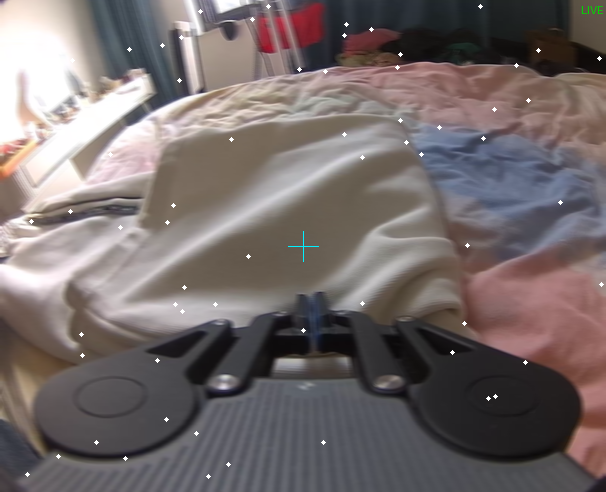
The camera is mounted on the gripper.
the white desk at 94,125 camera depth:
108cm
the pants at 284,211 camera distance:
19cm
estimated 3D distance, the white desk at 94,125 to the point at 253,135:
142cm
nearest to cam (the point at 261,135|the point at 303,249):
the point at 303,249
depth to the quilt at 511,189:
24cm
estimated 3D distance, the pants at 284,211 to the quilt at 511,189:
24cm
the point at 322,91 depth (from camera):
48cm
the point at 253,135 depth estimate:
27cm
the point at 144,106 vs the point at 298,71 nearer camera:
the point at 298,71
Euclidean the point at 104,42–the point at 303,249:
224cm
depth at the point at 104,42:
123cm
